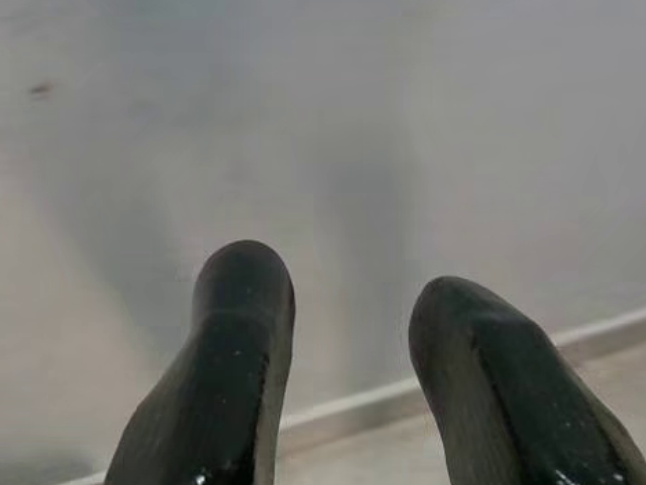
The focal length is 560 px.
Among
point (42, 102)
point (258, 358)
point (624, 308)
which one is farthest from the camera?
point (624, 308)

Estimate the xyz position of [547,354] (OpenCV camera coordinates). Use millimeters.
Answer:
(28, 14, 70)

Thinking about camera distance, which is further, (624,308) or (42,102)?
(624,308)

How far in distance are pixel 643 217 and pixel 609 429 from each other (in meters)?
0.867

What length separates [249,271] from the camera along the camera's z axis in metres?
0.090

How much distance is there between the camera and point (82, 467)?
811 mm

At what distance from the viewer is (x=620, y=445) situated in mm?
61

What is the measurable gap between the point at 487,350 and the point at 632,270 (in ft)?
2.998

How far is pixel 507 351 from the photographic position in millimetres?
70

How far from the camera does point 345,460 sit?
86.2 cm

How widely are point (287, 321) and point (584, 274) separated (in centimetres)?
84.5

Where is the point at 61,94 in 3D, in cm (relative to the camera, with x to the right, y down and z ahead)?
(-22.3, -12.6, 47.6)

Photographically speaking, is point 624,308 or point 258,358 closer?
point 258,358

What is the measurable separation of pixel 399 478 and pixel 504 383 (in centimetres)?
85.3

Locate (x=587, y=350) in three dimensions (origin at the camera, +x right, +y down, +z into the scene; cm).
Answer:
(44.9, 18.4, 94.4)

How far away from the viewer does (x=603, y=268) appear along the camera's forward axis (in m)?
0.842

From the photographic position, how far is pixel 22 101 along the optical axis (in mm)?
471

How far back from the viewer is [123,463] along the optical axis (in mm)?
60

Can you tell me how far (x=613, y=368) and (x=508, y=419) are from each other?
104.1 centimetres

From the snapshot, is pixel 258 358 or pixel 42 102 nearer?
pixel 258 358

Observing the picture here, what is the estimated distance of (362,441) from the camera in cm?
88.3

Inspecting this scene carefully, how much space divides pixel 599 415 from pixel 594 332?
0.964m

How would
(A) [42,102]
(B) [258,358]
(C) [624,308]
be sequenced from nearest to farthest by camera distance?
1. (B) [258,358]
2. (A) [42,102]
3. (C) [624,308]
